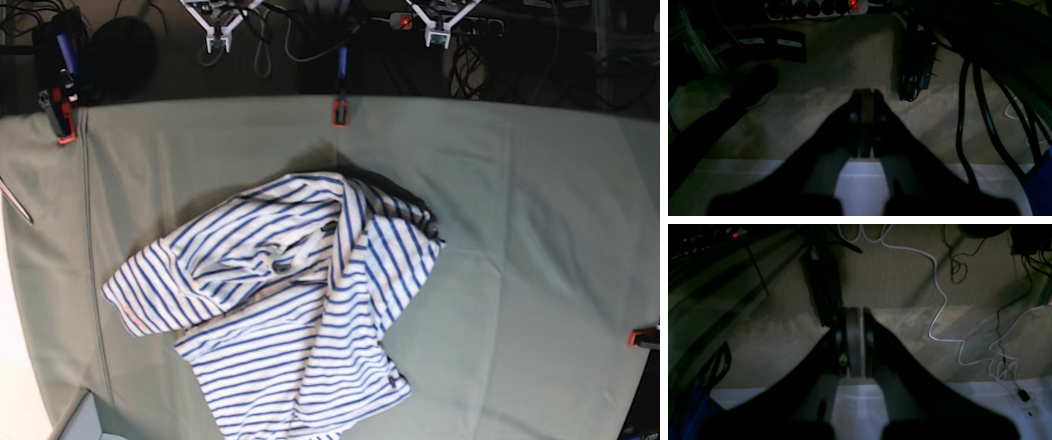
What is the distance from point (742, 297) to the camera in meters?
0.185

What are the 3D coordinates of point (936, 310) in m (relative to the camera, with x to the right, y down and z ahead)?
(0.364, -0.106, 0.783)

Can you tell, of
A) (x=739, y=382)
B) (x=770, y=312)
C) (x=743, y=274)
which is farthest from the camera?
(x=739, y=382)

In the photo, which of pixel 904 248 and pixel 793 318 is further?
pixel 793 318

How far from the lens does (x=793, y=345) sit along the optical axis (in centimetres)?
90.6

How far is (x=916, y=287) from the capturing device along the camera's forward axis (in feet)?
2.297

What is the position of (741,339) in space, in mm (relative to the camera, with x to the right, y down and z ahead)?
(-636, 36, 871)

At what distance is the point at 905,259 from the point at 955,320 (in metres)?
0.438

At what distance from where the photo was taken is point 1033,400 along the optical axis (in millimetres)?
1188

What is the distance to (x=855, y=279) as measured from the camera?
663 millimetres

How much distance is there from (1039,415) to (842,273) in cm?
164.9

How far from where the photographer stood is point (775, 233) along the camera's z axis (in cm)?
25.7

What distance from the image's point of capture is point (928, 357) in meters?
1.006

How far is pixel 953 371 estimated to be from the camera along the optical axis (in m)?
1.111

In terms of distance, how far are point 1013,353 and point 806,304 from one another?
50.34 inches

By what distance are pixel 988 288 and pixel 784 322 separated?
957 millimetres

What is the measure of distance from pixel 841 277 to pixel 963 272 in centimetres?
49.8

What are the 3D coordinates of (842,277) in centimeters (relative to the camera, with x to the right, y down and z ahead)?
(-7.2, -21.6, 65.5)

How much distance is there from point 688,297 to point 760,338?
0.828 meters

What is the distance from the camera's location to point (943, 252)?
0.613 metres

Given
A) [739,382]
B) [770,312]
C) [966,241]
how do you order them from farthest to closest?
1. [739,382]
2. [770,312]
3. [966,241]

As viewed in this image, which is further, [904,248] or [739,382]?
[739,382]

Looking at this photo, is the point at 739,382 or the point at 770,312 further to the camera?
the point at 739,382
